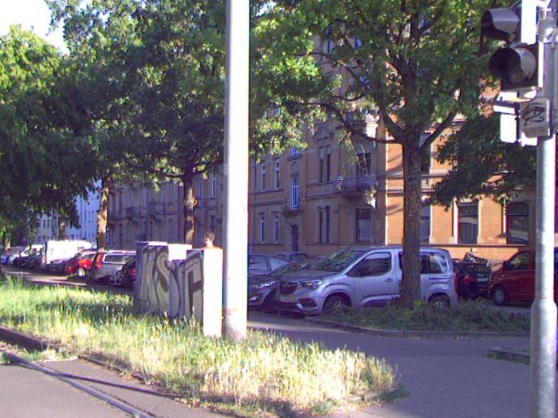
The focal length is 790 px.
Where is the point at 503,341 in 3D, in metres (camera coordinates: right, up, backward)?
(3.80, -2.19, -13.97)

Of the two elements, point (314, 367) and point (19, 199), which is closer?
point (314, 367)

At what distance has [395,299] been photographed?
54.7 feet

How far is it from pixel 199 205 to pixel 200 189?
1249mm

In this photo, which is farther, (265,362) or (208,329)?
(208,329)

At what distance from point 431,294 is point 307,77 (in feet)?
18.9

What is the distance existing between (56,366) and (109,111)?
18914 millimetres

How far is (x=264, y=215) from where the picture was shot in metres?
57.9

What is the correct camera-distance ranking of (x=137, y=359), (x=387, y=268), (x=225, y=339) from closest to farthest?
(x=137, y=359)
(x=225, y=339)
(x=387, y=268)

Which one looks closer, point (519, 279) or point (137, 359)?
point (137, 359)

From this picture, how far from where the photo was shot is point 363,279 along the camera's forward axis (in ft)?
59.4

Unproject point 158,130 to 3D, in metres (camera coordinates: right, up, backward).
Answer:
(-4.16, 2.58, -26.78)

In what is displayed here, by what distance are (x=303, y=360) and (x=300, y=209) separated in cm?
4326

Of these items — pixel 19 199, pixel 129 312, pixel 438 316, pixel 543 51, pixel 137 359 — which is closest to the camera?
pixel 543 51

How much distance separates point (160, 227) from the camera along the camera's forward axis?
78553 mm

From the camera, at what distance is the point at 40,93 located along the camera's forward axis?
27.5 metres

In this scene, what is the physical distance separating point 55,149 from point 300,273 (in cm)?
1250

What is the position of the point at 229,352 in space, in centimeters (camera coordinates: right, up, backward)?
(-54, -149, -851)

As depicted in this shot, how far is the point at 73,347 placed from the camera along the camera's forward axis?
1039 centimetres

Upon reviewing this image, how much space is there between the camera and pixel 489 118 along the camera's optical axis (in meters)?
36.5

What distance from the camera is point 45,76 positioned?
27.3 m

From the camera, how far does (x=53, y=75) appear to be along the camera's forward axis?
29447 mm

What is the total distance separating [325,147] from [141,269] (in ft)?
119
